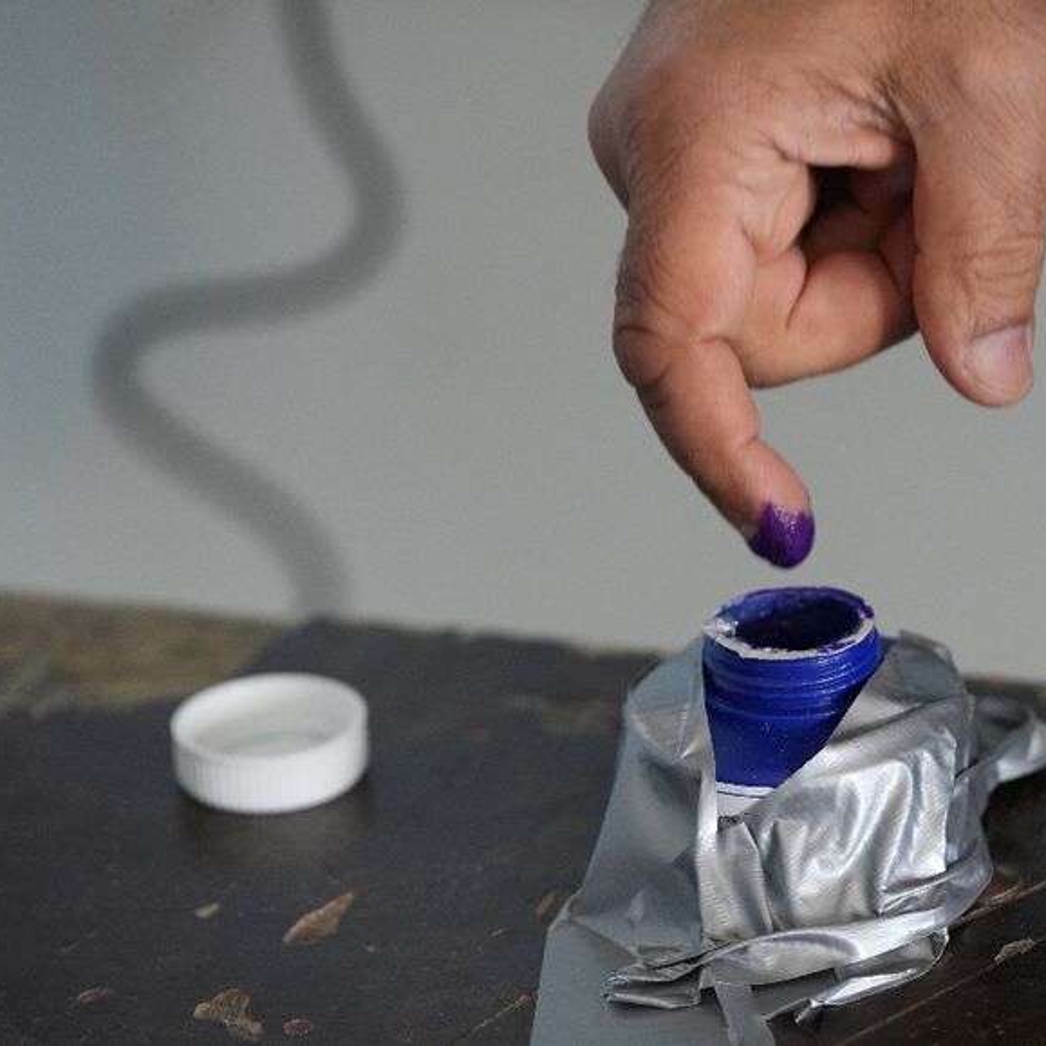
I'm trying to tell which is farther from the camera, the blue ink bottle at 781,681 or the white bottle cap at 270,743.
Answer:
The white bottle cap
Need to know how long the white bottle cap at 270,743 is before moving on.
Answer:
38 mm
What is the Euclidean distance between the white bottle cap at 270,743 and the blue ink bottle at 781,681?
Answer:
138 mm
